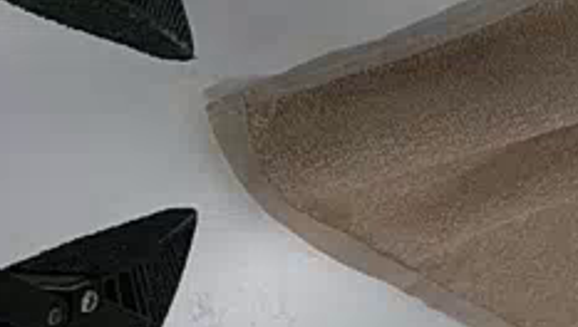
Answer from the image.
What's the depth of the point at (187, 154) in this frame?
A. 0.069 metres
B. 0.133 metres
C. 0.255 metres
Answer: C
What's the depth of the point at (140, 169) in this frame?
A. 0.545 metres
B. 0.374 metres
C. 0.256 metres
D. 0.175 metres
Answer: C
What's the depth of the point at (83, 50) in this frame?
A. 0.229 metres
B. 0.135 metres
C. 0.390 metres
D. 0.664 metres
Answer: A
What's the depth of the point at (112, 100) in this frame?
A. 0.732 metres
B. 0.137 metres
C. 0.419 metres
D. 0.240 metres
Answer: D
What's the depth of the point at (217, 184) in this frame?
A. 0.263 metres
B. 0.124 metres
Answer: A
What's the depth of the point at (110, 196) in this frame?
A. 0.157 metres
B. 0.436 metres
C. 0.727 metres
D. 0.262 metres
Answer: D
